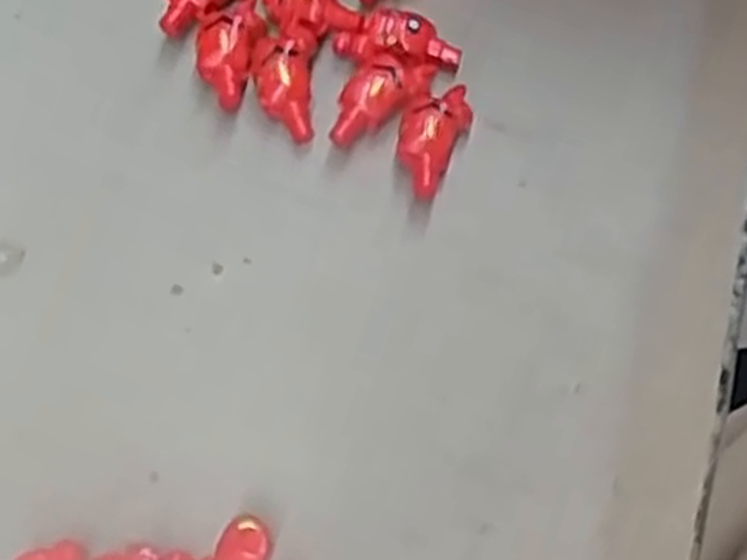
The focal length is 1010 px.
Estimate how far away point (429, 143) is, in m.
0.30
